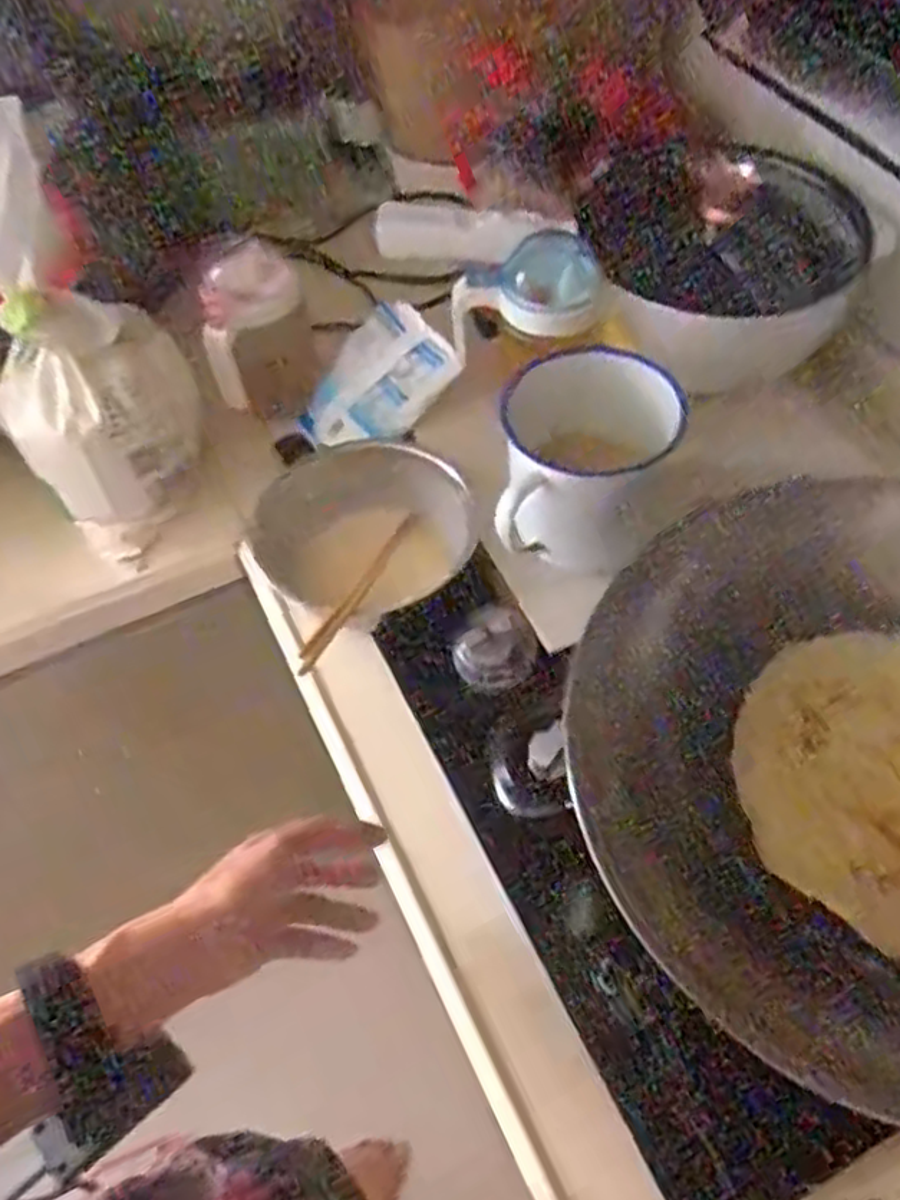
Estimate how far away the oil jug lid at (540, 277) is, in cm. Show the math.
Edge pixels: (459, 284), (604, 284)
Real span ≈ 10.9 cm
Span in pixels = 604 − 459 = 145 px
Focal length ≈ 900 px
Depth = focal length × real span ÷ span in pixels = 900 × 10.9 ÷ 145 = 67.7 cm
